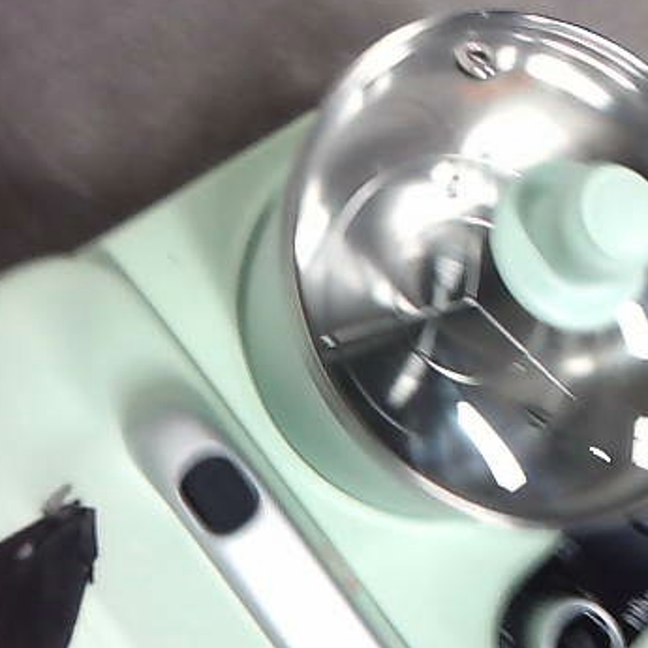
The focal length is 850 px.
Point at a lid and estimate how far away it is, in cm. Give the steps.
Location: (519, 254)
Endpoints: (464, 16), (583, 518)
Span in pixels = sqrt((583 - 464)^2 + (518 - 16)^2) = 516 px
True span ≈ 15.3 cm
Depth = focal length * true span / span in pixels = 850 * 15.3 / 516 = 25.2 cm
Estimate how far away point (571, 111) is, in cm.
28.0
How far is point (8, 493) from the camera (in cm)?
24.7
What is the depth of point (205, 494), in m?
0.23
